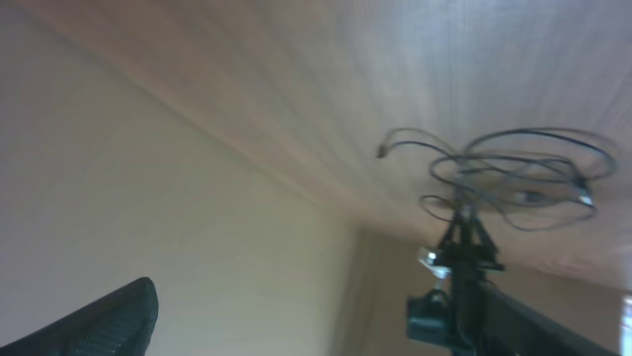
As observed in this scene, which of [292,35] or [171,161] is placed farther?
[171,161]

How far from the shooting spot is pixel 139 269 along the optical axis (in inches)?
19.46

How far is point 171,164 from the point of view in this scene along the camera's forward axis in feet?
1.721

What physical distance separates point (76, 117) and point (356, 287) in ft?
3.418

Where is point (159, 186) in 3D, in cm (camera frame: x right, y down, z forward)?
(-24.5, 1.5, 50.9)

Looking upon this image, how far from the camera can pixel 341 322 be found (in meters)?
1.162

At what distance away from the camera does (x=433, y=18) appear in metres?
0.203

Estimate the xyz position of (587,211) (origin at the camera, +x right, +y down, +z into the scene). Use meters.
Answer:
(0.365, 0.046, 0.422)

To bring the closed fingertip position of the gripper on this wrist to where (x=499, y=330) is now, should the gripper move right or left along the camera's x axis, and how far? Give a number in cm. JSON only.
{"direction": "right", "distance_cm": 4.5}

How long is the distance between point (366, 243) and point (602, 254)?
2.386 feet

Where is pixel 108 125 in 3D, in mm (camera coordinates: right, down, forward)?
(-279, -70, 433)

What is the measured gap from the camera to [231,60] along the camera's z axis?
32.2 cm

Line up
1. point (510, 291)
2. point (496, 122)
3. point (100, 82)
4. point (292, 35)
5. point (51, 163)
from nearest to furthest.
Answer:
point (292, 35) → point (496, 122) → point (51, 163) → point (100, 82) → point (510, 291)

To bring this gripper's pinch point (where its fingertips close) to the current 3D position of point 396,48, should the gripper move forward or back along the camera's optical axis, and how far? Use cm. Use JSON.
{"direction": "forward", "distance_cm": 14.5}

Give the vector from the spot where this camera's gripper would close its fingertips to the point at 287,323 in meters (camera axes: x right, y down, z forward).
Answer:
(-0.069, 0.367, 0.779)

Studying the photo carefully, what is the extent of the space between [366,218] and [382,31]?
72.7cm

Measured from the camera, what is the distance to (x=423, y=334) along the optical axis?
0.519 m

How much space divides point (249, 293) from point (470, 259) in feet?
1.549

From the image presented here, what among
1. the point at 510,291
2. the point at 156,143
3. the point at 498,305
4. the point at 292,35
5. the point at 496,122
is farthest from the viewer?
the point at 510,291

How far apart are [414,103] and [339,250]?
86.9 centimetres

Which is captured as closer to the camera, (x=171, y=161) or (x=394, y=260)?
(x=171, y=161)

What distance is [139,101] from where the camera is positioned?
466mm

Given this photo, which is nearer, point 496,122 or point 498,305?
point 498,305

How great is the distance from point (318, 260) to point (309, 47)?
807mm

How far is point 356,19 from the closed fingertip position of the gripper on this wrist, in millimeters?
195

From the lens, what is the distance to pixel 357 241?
1237mm

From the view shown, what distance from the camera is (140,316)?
0.279ft
